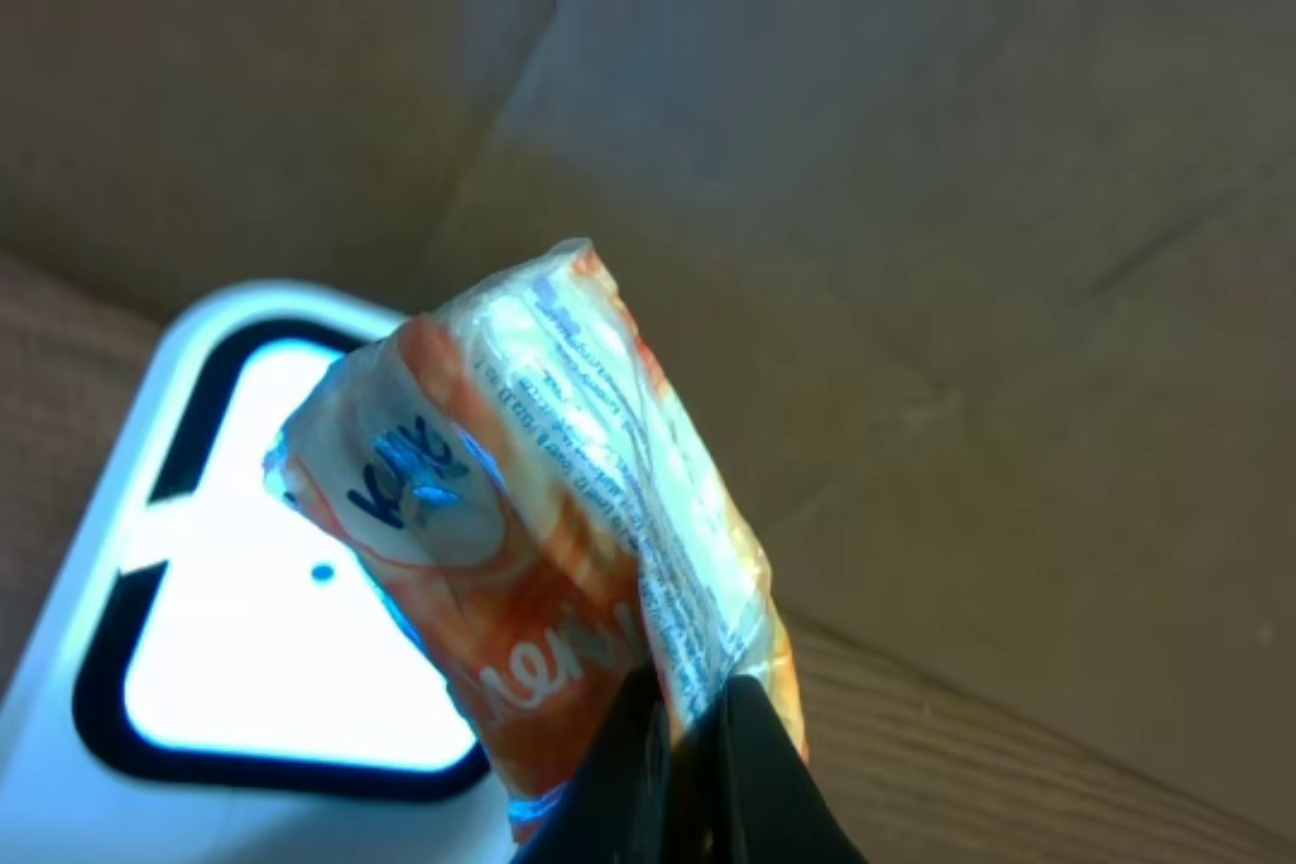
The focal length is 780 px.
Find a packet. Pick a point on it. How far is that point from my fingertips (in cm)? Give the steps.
Where the fingertips would meet: pixel (702, 714), depth: about 9.5 cm
Packet: pixel (488, 454), depth: about 8.4 cm
Ahead = object depth - fingertip depth = 8.4 - 9.5 = -1.1 cm
Right of the fingertips: about -2.3 cm
Down from the fingertips: about -3.2 cm
Distance = sqrt(ahead^2 + right^2 + down^2) = sqrt((-1.1)^2 + (-2.3)^2 + (-3.2)^2) = 4.1 cm
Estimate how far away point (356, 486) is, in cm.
8.9
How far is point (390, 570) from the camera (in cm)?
9.1
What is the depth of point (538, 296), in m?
0.09
